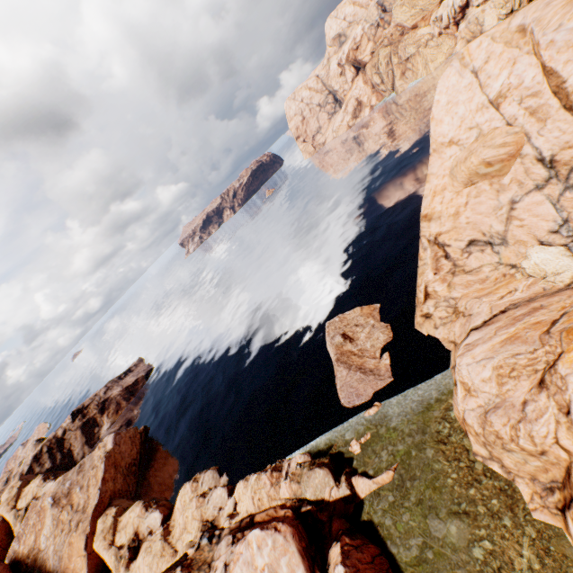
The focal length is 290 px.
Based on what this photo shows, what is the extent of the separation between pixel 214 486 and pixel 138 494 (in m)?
21.1

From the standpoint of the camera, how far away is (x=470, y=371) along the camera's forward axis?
19665 mm

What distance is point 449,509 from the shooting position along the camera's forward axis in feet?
57.8

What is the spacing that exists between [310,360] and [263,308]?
2506 cm

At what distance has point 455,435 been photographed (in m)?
21.0

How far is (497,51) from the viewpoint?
2055 centimetres

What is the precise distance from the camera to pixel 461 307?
1061 inches

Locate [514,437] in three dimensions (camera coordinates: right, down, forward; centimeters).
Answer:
(1213, 806, 1534)

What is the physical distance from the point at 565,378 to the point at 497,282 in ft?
45.3

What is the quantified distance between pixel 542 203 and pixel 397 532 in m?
24.8

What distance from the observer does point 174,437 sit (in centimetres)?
5206

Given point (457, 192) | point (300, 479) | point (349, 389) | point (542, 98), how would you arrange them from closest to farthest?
point (542, 98) < point (300, 479) < point (457, 192) < point (349, 389)

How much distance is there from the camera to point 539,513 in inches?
577

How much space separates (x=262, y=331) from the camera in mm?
56769

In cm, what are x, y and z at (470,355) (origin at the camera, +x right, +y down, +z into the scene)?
(1326, 498, 2069)

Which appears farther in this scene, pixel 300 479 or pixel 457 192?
pixel 457 192

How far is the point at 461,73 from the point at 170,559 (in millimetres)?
52373

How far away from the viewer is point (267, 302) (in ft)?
210

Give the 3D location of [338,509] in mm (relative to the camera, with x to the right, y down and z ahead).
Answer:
(4023, 17234, 22254)

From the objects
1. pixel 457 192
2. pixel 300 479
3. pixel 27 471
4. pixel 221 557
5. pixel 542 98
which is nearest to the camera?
pixel 542 98

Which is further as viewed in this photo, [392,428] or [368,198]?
[368,198]

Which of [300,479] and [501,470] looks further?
[300,479]

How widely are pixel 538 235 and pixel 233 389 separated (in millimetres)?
45251
